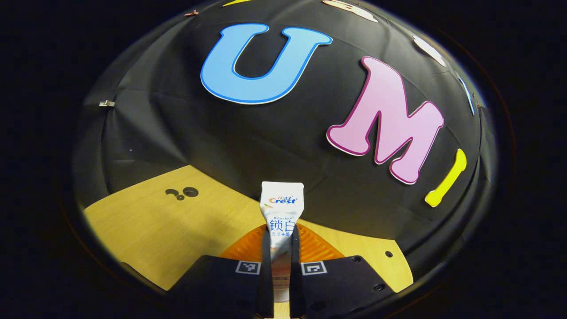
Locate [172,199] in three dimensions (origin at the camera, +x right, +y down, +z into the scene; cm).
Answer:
(-32.5, 12.2, 31.2)

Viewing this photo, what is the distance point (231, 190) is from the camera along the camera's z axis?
1.587ft

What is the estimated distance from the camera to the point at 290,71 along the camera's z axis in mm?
270

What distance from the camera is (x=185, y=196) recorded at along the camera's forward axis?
35.1 cm

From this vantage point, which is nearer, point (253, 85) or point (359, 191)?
point (253, 85)

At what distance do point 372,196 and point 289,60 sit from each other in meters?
0.481

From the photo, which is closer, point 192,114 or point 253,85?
point 253,85

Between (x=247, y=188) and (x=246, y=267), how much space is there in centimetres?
41.0

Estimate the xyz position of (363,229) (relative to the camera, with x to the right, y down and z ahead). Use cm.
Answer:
(30.7, 28.8, 42.7)

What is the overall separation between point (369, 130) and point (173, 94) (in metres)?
0.635

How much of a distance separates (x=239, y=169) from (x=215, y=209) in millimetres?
161

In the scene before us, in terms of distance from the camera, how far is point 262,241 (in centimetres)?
10.3

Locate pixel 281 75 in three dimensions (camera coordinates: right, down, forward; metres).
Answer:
(-0.003, -0.236, 0.278)

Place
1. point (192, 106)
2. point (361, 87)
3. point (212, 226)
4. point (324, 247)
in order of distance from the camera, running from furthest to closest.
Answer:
point (192, 106) > point (212, 226) > point (361, 87) > point (324, 247)

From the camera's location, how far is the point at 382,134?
0.896 feet

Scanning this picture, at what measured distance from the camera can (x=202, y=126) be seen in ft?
1.272

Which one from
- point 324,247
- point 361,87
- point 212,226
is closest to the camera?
point 324,247

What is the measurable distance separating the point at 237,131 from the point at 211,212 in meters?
0.276

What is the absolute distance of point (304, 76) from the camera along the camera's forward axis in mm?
276

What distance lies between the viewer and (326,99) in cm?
29.2

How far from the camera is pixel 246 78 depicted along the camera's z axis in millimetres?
290

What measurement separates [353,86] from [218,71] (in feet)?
1.177
